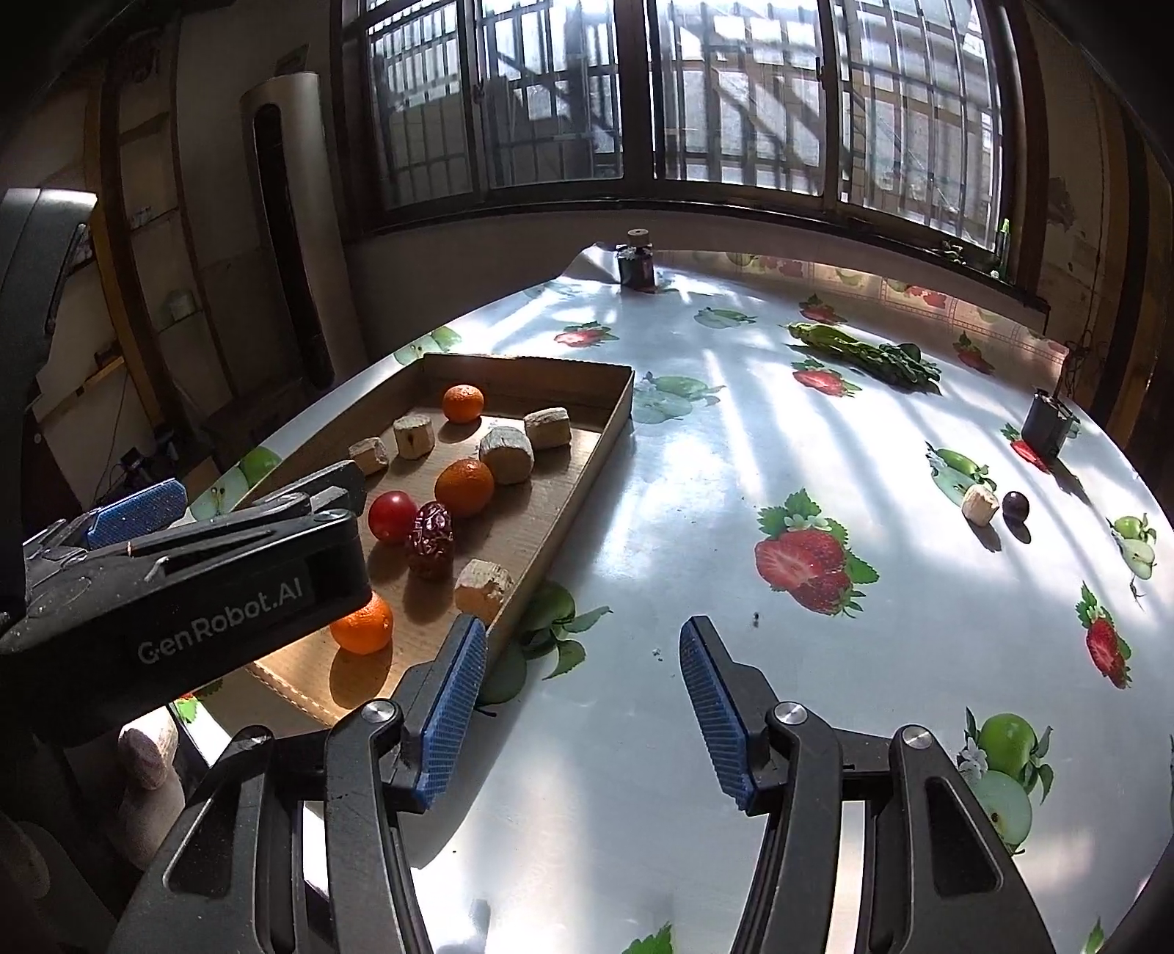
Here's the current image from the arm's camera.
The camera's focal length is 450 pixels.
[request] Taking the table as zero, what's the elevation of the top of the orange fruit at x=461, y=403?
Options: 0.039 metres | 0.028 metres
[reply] 0.028 metres
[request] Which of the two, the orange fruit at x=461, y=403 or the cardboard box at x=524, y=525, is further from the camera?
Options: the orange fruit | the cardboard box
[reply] the orange fruit
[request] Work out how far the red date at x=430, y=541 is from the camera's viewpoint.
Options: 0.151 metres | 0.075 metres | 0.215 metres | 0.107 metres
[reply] 0.215 metres
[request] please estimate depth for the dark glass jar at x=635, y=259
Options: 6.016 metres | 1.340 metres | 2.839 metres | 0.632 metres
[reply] 0.632 metres
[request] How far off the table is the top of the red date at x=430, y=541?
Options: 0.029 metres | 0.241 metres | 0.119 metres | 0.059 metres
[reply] 0.029 metres
